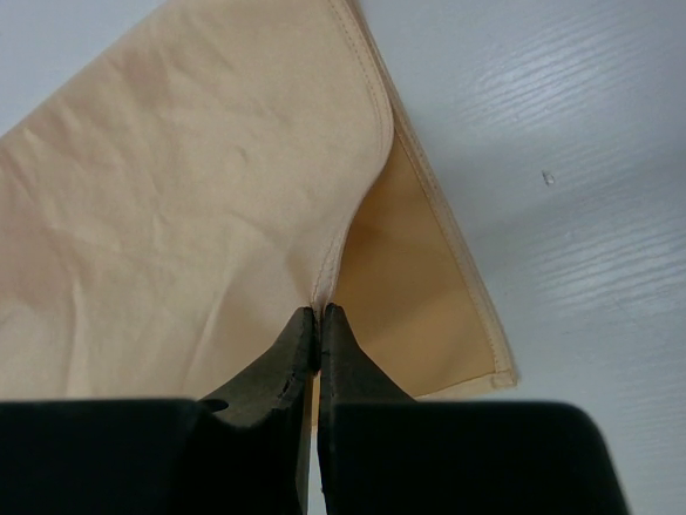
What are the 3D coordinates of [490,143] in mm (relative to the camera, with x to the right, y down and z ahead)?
(66, -51, 207)

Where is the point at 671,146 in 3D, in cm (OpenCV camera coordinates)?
(13.3, -4.5, 18.7)

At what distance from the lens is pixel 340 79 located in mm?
217

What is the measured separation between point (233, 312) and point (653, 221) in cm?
20.7

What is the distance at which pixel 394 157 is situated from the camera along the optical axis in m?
0.219

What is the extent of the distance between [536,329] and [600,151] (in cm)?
8.4

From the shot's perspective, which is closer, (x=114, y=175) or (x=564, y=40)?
(x=564, y=40)

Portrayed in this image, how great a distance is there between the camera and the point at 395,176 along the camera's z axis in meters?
0.221

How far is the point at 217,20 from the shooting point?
229 millimetres

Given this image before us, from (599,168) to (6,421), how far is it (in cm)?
21.7

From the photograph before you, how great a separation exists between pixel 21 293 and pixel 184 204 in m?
0.158

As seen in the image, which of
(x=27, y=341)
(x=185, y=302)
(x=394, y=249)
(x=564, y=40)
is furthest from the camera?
(x=27, y=341)

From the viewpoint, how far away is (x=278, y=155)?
0.234 m

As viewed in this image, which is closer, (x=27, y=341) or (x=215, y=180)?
(x=215, y=180)

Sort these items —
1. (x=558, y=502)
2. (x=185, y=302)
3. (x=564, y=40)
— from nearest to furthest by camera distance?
1. (x=558, y=502)
2. (x=564, y=40)
3. (x=185, y=302)

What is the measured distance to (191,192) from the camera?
0.845 ft

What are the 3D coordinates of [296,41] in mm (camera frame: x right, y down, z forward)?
(-22, -103, 220)

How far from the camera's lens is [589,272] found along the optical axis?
0.678 feet

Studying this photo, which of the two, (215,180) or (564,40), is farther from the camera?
(215,180)

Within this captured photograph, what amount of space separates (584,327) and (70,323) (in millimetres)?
309

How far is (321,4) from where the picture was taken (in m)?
0.214

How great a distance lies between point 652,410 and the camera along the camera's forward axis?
212 mm

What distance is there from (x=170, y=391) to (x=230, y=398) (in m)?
0.238
